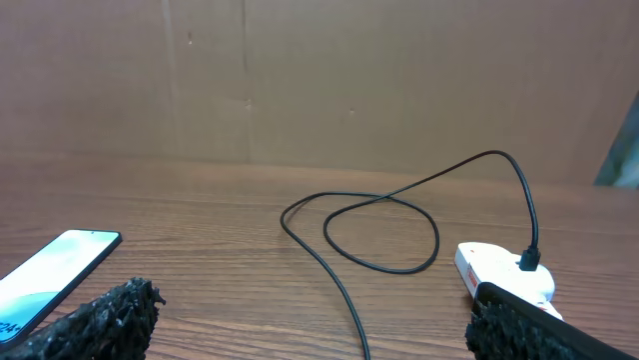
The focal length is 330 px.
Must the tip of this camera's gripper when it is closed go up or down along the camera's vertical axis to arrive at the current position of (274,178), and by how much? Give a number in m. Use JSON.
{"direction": "up", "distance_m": 0.035}

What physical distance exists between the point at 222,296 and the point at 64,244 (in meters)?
0.215

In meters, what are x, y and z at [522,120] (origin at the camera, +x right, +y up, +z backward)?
(0.368, 0.104, -0.575)

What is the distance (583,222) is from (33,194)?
851mm

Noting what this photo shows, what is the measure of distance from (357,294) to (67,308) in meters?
0.287

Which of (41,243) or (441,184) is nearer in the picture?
(41,243)

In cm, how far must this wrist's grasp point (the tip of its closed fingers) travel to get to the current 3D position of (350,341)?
22.5

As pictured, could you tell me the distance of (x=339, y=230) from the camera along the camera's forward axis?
0.445 m

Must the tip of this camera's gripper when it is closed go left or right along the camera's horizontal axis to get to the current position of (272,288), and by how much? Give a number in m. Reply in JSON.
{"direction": "left", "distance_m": 0.048}

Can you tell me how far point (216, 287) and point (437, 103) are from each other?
0.468 m

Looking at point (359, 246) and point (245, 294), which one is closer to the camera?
point (245, 294)

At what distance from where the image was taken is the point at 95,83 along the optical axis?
1.984ft

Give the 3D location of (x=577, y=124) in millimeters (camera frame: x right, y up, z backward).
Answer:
(464, 96, -570)

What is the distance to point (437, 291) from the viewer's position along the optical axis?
347 millimetres

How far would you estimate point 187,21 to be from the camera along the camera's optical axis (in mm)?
549

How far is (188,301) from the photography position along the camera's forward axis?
325mm

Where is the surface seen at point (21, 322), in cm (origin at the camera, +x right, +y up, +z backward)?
(-26.2, -12.8, -28.5)

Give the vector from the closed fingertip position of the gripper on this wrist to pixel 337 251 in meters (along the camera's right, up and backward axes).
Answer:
(0.026, -0.055, -0.307)

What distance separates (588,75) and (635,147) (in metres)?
0.172

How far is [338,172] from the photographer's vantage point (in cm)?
61.9

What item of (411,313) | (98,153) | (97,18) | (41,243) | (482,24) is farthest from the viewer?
(98,153)

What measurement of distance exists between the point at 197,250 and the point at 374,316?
22.4cm

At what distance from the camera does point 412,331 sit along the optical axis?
0.986 ft

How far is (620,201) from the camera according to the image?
549 millimetres

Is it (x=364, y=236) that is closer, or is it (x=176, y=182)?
(x=364, y=236)

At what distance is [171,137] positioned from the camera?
0.638 meters

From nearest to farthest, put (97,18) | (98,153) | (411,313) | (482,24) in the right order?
1. (411,313)
2. (482,24)
3. (97,18)
4. (98,153)
